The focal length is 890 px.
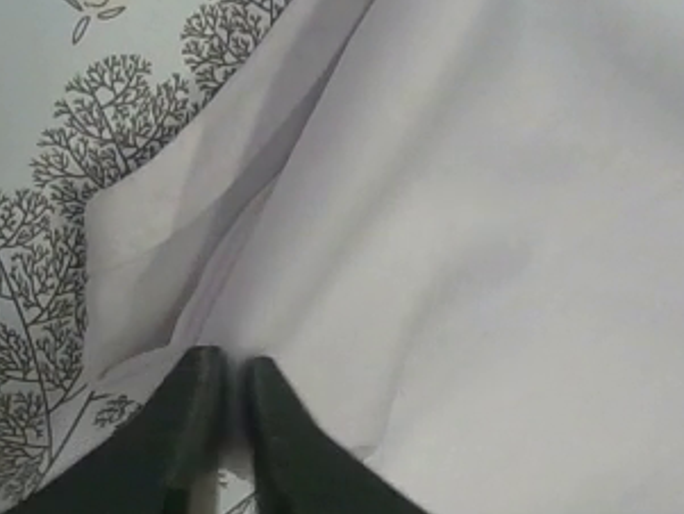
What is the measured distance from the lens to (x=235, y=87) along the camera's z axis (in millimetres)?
170

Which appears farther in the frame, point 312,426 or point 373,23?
point 373,23

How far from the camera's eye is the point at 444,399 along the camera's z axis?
193 mm

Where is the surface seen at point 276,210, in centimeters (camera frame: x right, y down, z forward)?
(-1.2, -0.8, 15.9)

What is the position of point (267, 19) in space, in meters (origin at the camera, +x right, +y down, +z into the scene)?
(-0.015, -0.046, 0.172)

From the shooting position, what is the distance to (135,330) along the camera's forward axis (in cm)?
17.2

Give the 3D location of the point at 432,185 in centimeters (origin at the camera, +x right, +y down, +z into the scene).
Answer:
(1.7, -1.4, 17.4)

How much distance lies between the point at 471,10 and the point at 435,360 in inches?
2.78

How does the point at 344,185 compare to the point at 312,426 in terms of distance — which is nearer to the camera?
the point at 312,426

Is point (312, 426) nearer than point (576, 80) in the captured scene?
Yes

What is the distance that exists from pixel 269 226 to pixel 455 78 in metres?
0.044

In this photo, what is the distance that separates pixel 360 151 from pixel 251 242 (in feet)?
0.083

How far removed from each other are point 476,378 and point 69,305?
3.43 inches

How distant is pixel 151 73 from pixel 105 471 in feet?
0.307

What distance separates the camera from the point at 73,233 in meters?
0.165

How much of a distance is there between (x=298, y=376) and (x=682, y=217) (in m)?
0.092

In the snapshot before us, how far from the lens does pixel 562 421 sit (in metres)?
0.208

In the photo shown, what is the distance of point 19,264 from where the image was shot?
161 mm

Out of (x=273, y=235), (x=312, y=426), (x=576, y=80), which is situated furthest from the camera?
(x=576, y=80)

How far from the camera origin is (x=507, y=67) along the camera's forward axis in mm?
171

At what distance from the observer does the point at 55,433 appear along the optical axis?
17.4 centimetres

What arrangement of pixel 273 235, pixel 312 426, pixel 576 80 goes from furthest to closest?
pixel 576 80, pixel 273 235, pixel 312 426

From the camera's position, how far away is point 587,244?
19.6cm
